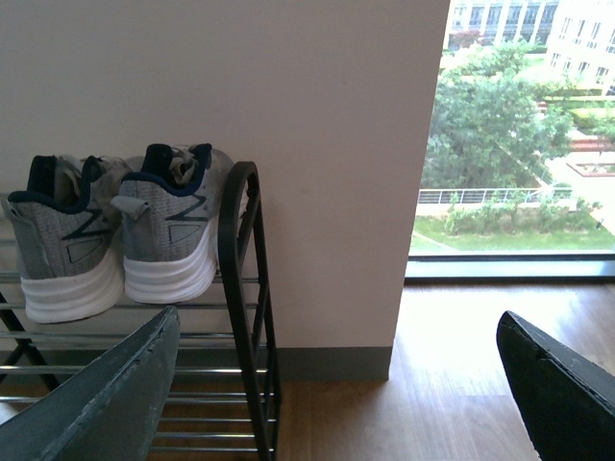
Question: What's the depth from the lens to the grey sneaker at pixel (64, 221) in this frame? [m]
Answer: Approx. 0.316 metres.

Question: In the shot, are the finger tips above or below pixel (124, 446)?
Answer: Above.

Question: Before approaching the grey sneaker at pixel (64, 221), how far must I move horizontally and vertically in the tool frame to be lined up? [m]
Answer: 0.211 metres left, 0.079 metres down.

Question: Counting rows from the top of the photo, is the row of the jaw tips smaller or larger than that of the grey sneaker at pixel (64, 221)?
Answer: Larger.

